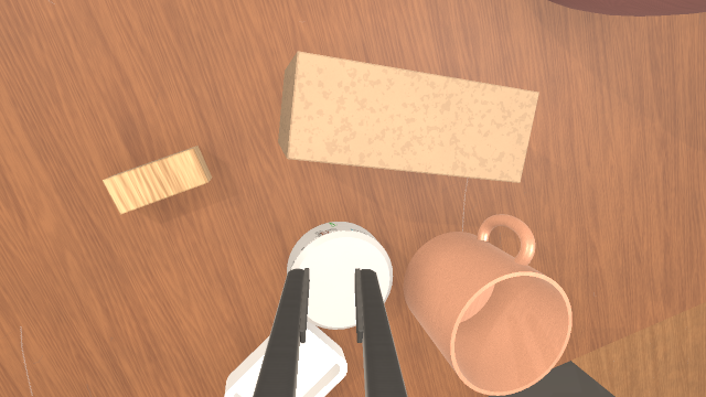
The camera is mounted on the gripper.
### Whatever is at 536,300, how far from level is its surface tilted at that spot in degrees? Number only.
90

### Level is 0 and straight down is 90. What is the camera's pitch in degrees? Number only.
72

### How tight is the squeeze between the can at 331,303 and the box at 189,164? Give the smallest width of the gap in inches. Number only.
3.3

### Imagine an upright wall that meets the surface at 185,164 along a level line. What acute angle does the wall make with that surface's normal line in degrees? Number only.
0

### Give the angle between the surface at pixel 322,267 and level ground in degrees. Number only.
0

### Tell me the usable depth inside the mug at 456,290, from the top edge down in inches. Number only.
3.7

